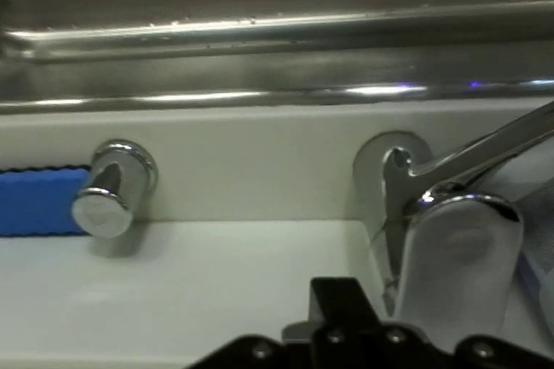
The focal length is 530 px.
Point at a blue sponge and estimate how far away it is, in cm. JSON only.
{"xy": [19, 200], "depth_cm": 43.1}
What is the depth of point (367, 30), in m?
0.444
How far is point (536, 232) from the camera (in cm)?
32.3
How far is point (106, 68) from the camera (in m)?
0.452
